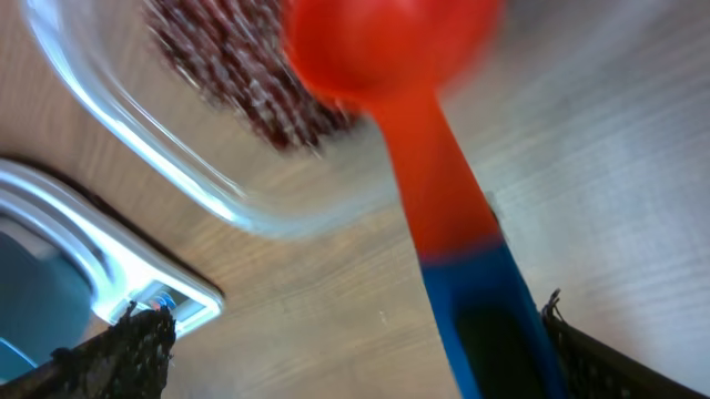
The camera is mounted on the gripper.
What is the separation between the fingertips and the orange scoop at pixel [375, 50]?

roughly 8.8 cm

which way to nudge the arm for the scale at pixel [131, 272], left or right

Confirmed: left.

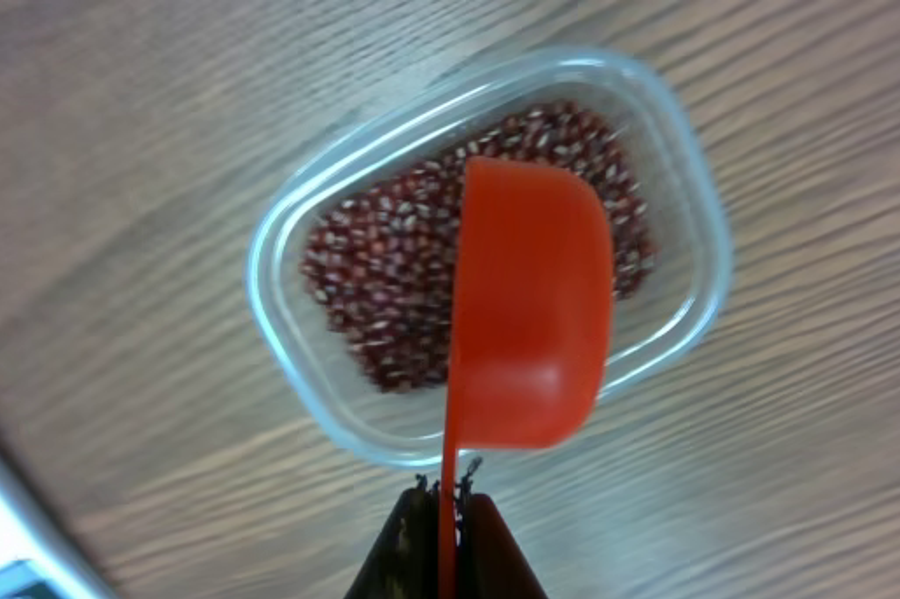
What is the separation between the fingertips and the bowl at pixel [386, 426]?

roughly 12.6 cm

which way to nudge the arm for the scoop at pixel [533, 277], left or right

Confirmed: right.

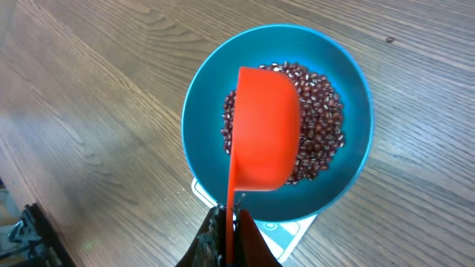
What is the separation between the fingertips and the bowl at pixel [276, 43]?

roughly 17.8 cm

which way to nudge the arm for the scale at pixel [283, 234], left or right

Confirmed: right.

